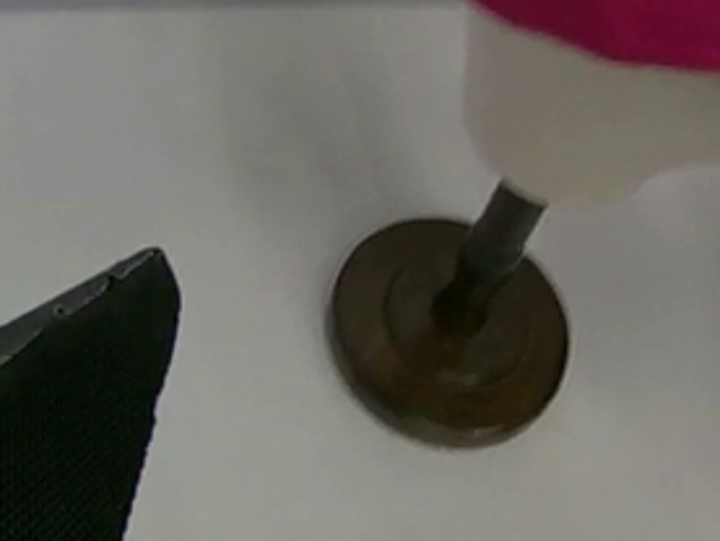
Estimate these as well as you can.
Ranking the dark round stand @ (450, 331) and the point at (432, 79) by distance from the camera, which comes out farther?
A: the dark round stand @ (450, 331)
B: the point at (432, 79)
-> B
Estimate how far the dark round stand @ (450, 331) lies from the point at (661, 472) in the physical scene.
A: 0.155 m
B: 0.039 m
C: 0.078 m
D: 0.308 m
-> A
What's the range from the camera to the point at (48, 316)?
A: 0.229 m
B: 0.121 m
-> B
Compute the depth of the point at (3, 505) in camera coordinates.
A: 0.104 m
B: 0.241 m
C: 0.068 m
D: 0.158 m
-> A
Depth estimate for the point at (334, 198), please.
A: 0.667 m
B: 1.075 m
-> A
Camera-to-point at (276, 269) range?
A: 0.630 m
B: 0.288 m
C: 0.060 m
D: 0.131 m
-> A
